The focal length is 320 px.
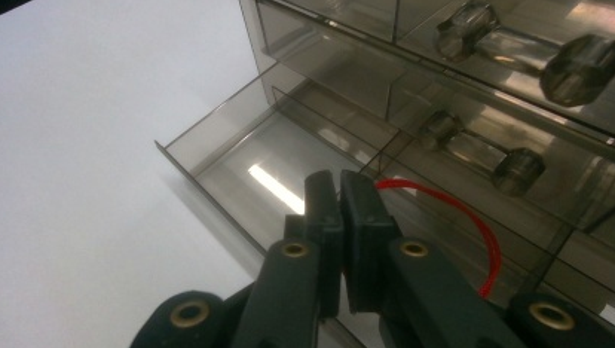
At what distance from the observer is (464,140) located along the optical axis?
3.89 inches

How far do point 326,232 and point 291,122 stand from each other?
0.121 m

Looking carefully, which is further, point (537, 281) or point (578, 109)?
point (537, 281)

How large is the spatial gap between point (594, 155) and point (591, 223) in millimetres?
25

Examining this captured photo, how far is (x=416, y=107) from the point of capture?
111mm

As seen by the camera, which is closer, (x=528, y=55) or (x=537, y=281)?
(x=528, y=55)

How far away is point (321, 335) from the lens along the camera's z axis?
0.375 feet

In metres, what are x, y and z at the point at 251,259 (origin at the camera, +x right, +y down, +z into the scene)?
(-0.025, 0.038, 0.145)

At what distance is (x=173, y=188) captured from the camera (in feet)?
0.570

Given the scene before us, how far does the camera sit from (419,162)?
0.143 metres

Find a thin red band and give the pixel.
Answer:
(468, 216)

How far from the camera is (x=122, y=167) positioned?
187 mm

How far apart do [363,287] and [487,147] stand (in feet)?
0.185

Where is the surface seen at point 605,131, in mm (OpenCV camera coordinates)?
(67, -10, 72)

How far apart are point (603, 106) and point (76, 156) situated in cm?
24.2

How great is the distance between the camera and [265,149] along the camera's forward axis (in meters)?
0.179

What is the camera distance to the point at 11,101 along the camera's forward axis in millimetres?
238

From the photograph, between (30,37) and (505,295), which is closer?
(505,295)
